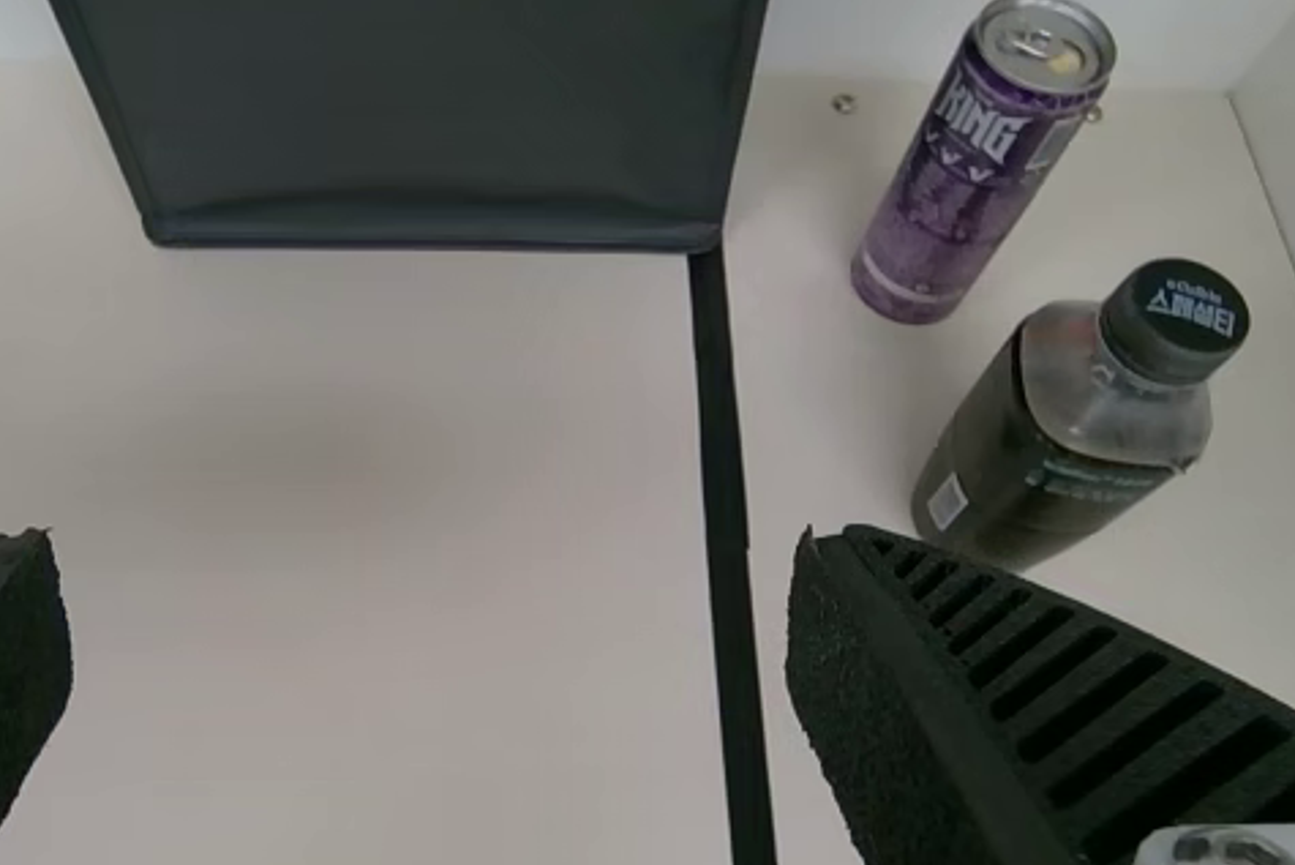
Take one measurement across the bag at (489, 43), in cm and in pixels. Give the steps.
True span ~ 28.0 cm
Edge pixels: (72, 43), (756, 43)
Apparent span = 756 - 72 = 684 px
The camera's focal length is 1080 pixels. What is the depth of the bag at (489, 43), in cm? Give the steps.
Distance from the camera = focal length * true span / apparent span = 1080 * 28.0 / 684 = 44.2 cm
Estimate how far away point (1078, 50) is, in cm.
41.1
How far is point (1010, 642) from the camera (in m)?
0.090
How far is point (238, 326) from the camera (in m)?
0.526
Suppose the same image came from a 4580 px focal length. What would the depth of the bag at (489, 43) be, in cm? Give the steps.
Distance from the camera = focal length * true span / apparent span = 4580 * 28.0 / 684 = 187.5 cm
